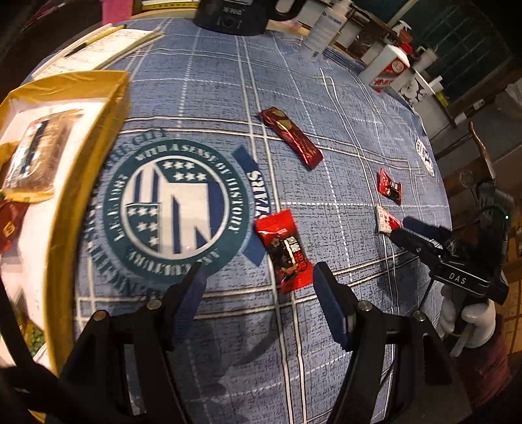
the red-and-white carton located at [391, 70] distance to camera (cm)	30.1
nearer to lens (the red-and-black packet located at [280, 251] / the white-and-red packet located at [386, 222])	red-and-black packet
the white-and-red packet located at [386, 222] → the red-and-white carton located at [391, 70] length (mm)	396
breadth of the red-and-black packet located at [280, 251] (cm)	2.6
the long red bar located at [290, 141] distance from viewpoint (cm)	19.3
